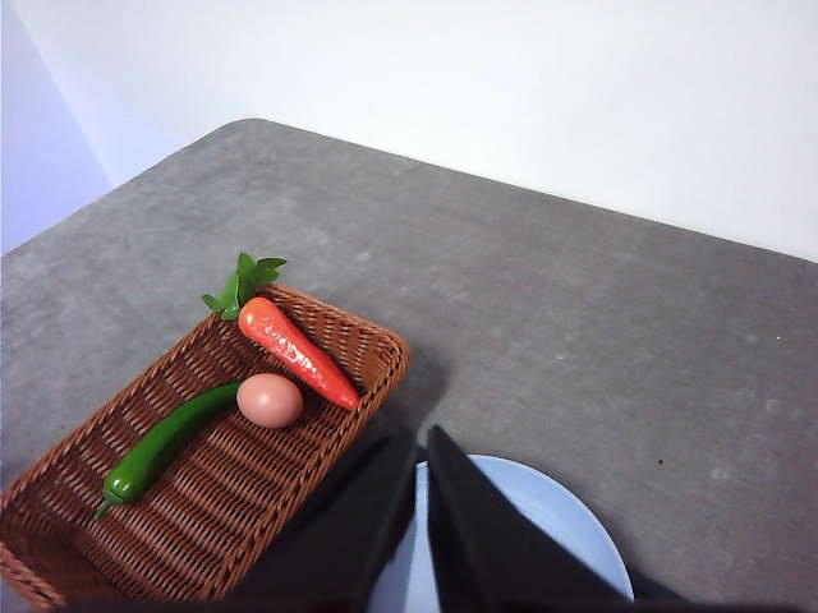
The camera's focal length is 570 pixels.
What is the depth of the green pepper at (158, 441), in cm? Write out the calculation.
Real size ≈ 2.9 cm
Edges: (148, 431), (174, 457)
Size in pixels = √((174 - 148)² + (457 - 431)²) = 37 px
Distance from the camera = focal length · real size / size in pixels = 570 · 2.9 / 37 = 44.7 cm
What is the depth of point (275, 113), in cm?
93.4
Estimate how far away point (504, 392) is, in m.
0.506
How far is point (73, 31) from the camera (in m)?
1.114
